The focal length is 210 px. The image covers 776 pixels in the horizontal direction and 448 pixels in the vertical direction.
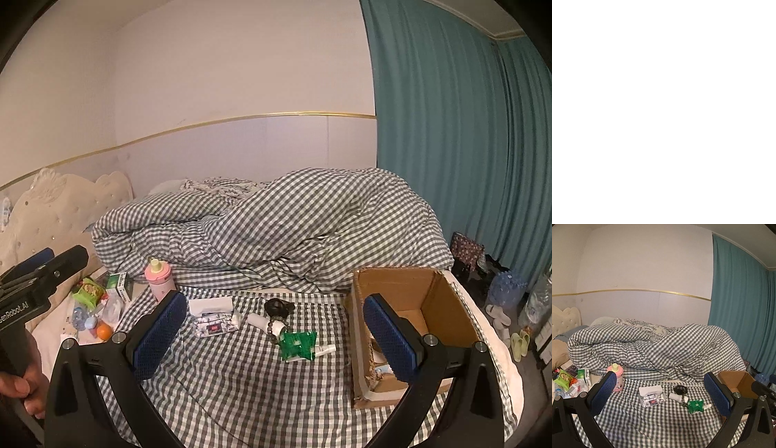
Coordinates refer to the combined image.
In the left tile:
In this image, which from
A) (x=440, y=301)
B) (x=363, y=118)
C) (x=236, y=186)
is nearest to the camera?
(x=440, y=301)

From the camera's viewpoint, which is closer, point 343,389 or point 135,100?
point 343,389

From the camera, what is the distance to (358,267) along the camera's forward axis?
0.543m

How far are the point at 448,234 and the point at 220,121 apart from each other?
2.095m

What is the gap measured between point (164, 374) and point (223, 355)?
15.2 centimetres

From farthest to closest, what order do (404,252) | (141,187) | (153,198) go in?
(141,187)
(153,198)
(404,252)

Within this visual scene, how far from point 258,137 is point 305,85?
18.36 inches

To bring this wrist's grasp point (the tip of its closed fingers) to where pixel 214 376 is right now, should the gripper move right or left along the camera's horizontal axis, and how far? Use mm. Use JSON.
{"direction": "left", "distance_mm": 132}

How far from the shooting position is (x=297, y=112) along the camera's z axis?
3.903 feet

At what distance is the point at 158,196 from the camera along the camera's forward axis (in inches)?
27.92

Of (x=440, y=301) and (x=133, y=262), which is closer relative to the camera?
(x=440, y=301)

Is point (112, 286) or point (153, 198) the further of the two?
point (153, 198)

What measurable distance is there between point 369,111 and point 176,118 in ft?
4.375

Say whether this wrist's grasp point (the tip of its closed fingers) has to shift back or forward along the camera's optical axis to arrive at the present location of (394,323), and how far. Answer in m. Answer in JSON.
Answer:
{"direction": "back", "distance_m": 0.052}

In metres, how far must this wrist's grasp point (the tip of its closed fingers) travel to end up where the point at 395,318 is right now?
0.072

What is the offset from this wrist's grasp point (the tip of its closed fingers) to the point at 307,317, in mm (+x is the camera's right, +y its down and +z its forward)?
(81, 191, 398)

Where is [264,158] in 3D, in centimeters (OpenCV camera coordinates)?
(-7.3, -47.3, 133.8)

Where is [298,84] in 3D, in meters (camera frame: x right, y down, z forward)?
(0.145, -0.926, 1.108)

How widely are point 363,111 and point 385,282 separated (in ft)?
3.804

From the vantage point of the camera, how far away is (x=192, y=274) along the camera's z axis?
643 mm

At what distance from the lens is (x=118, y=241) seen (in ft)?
2.032

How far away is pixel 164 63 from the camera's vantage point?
3.551ft

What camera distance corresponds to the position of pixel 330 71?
3.411 feet

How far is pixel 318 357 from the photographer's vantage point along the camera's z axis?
0.407m

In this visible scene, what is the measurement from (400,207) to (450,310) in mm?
350

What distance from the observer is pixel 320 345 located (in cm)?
42.9

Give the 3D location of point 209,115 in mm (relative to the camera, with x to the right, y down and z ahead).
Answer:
(-456, -792, 1253)
